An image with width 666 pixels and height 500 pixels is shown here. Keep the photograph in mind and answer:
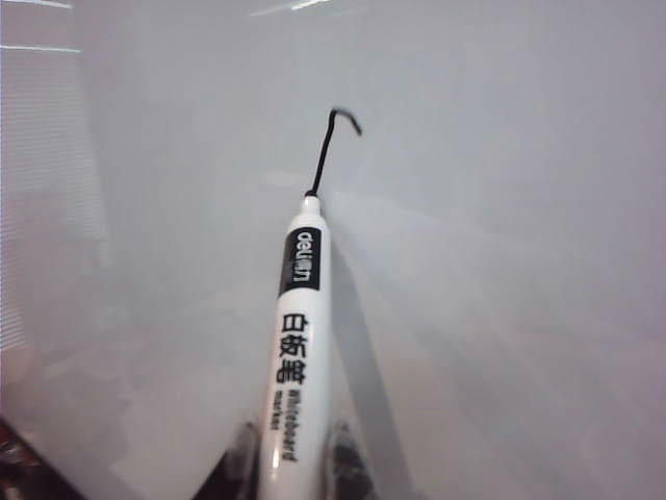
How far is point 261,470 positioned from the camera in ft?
0.266

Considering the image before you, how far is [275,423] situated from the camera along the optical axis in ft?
0.299
